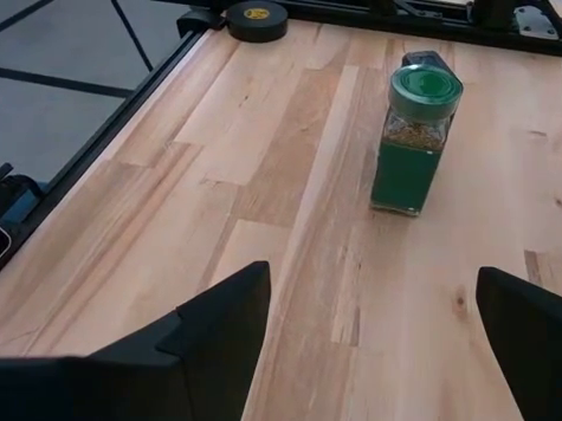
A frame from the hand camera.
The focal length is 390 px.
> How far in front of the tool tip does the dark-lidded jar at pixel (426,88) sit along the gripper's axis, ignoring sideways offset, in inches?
6 inches.
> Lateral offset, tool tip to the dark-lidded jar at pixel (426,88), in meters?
0.04 meters to the right.
